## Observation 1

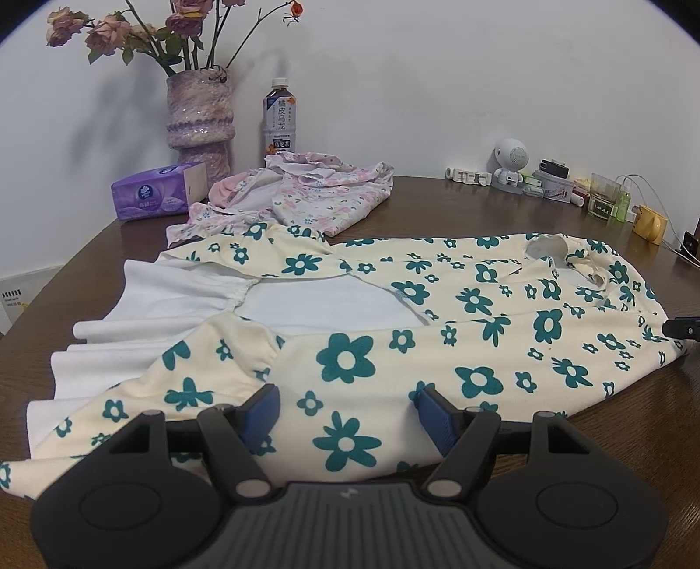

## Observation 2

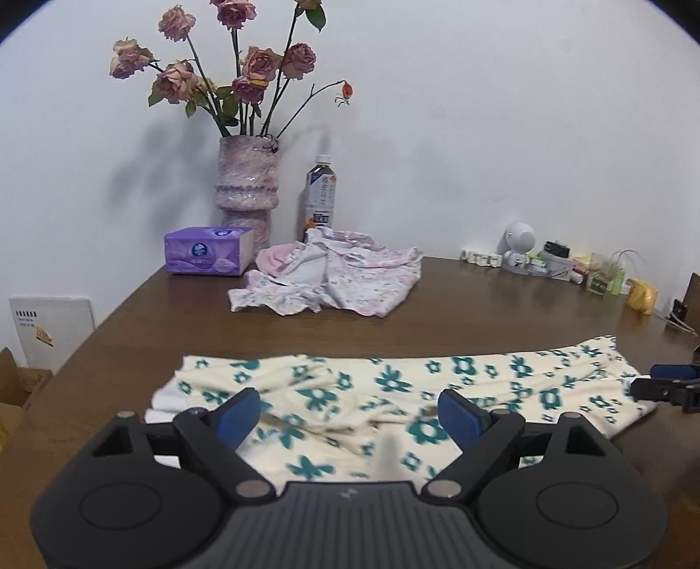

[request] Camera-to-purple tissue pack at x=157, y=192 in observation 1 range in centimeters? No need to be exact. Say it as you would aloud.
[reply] thirty-nine centimetres
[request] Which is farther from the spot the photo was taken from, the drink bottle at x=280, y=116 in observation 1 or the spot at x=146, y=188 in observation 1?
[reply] the drink bottle at x=280, y=116 in observation 1
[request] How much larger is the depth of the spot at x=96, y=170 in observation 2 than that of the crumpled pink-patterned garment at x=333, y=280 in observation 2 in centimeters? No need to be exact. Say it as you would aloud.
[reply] thirteen centimetres
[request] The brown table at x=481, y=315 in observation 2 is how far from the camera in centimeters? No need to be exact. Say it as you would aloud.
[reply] forty-seven centimetres
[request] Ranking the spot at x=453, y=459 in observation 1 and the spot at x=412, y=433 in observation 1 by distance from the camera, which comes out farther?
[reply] the spot at x=412, y=433 in observation 1
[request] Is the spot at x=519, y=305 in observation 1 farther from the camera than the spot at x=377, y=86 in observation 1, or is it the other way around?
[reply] the spot at x=377, y=86 in observation 1
